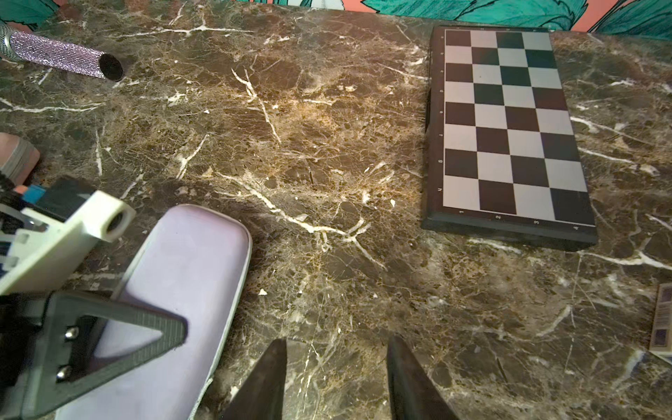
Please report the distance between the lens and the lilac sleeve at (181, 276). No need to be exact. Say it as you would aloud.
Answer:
Nineteen centimetres.
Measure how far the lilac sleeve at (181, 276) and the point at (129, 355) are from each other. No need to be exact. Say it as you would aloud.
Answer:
Six centimetres.
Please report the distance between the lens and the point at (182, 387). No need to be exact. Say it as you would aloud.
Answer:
Seventeen centimetres.
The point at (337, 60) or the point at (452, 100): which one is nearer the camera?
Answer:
The point at (452, 100).
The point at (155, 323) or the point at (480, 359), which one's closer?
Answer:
The point at (155, 323).
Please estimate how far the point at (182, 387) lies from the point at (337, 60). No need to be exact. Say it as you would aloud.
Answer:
Forty-one centimetres.
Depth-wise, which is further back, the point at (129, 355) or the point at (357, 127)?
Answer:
The point at (357, 127).
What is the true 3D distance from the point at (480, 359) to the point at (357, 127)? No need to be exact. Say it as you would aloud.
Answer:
Twenty-seven centimetres.
